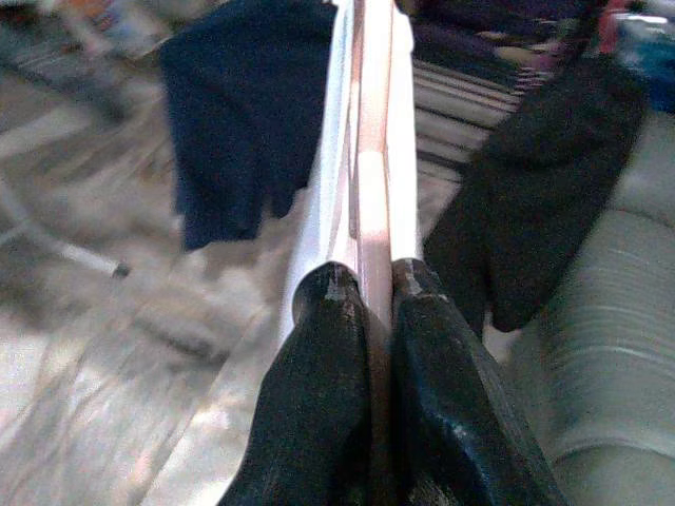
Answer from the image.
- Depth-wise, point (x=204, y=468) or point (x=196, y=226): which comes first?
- Point (x=196, y=226)
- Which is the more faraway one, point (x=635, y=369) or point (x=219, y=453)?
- Point (x=219, y=453)
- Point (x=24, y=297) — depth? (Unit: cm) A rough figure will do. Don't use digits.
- One hundred centimetres
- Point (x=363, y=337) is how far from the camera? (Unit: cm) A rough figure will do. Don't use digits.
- Seven centimetres
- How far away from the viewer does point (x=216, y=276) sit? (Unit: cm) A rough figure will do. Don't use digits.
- One hundred fourteen centimetres
